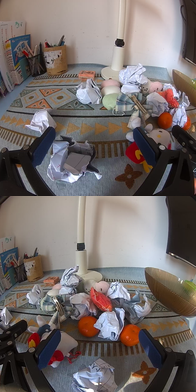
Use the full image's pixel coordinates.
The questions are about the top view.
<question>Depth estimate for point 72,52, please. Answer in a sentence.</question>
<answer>Its depth is about 380 mm.</answer>
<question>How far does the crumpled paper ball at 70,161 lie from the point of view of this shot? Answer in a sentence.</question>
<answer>It's 78 mm away.</answer>
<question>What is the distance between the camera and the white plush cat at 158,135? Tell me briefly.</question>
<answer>115 mm from the camera.</answer>
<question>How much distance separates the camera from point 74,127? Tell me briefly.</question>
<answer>167 mm, roughly.</answer>
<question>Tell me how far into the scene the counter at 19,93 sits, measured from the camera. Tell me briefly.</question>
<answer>Somewhere near 242 mm.</answer>
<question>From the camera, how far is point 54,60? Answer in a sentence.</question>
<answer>The camera is 305 mm from point 54,60.</answer>
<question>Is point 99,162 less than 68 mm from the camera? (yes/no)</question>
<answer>no</answer>
